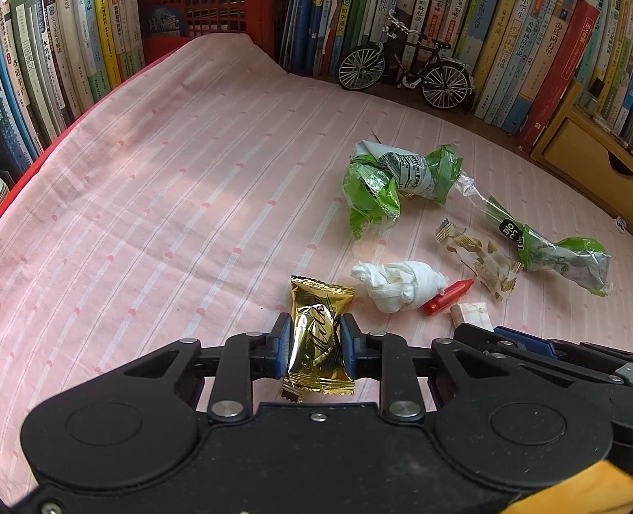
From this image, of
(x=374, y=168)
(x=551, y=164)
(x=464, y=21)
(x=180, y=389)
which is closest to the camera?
(x=180, y=389)

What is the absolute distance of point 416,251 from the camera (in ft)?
0.719

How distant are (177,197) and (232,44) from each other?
221 mm

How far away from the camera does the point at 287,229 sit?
21.9 cm

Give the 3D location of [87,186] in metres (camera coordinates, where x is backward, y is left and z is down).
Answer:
(-0.219, 0.215, -0.064)

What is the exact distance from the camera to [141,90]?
24.5cm

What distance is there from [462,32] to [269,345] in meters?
0.393

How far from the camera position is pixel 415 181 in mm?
208

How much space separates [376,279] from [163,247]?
0.151 metres

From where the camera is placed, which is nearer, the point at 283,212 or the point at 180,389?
the point at 180,389

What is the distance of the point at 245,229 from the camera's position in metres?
0.216

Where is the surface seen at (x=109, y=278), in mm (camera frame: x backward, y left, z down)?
(-186, 153, 17)

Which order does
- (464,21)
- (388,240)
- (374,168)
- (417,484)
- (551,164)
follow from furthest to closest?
(551,164), (464,21), (388,240), (374,168), (417,484)

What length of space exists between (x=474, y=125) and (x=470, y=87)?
5.3cm

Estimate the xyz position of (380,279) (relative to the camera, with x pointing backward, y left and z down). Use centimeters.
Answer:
(-17.6, -3.8, 1.3)

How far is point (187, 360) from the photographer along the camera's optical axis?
0.082m

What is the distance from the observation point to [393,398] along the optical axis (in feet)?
0.210

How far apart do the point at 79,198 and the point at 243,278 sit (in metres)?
0.185

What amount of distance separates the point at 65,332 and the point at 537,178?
1.636ft

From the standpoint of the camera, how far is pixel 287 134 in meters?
0.274

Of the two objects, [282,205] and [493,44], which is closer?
[282,205]

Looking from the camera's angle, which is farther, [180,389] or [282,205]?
[282,205]

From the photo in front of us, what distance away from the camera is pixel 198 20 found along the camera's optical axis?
298 millimetres
